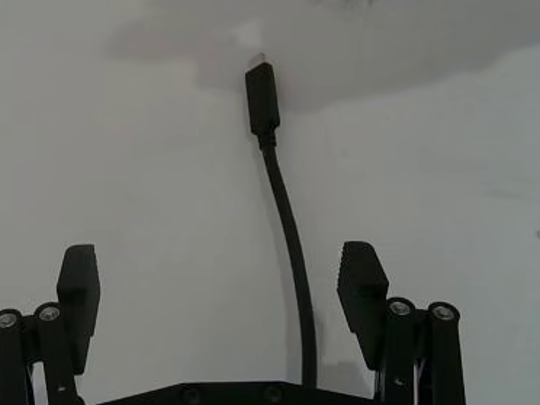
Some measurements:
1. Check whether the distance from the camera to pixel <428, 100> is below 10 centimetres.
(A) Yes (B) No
B
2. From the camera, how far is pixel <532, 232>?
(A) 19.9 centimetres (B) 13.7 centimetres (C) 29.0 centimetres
A
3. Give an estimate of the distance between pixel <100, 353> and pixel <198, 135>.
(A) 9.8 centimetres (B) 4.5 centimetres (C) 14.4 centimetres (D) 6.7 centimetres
A
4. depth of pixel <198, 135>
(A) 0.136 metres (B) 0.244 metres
B
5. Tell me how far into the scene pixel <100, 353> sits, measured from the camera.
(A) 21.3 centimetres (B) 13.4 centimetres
A
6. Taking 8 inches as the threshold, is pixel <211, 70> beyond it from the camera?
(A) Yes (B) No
A
